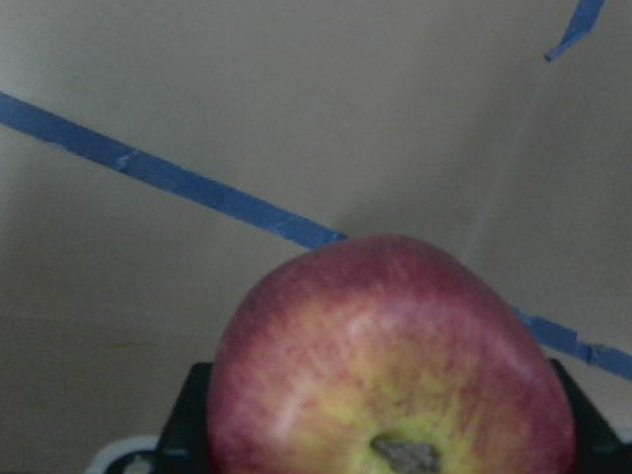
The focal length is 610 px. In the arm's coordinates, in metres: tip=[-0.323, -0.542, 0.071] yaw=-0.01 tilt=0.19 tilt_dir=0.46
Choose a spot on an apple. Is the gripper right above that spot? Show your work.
Apple: at (369, 360)
Going straight down, the gripper lands at: (372, 383)
Error right in the image ≈ -0.009 m
Error up in the image ≈ 0.019 m
Image right, in the arm's axes = (cos(yaw), sin(yaw)) = (cos(-0.01), sin(-0.01)) = (1.000, -0.010)
Image up, in the arm's axes = (-sin(yaw), cos(yaw)) = (0.010, 1.000)
Move = error right * image right + error up * image up = -0.009 * (1.000, -0.010) + 0.019 * (0.010, 1.000) = (-0.009, 0.019) m
Target = tip + move = (-0.323, -0.542) + (-0.009, 0.019) = (-0.332, -0.523) m
Distance to move = sqrt((-0.009)^2 + 0.019^2) = 0.021 m
Lined up (within 0.02 m)? 0.021 >= 0.02, so no
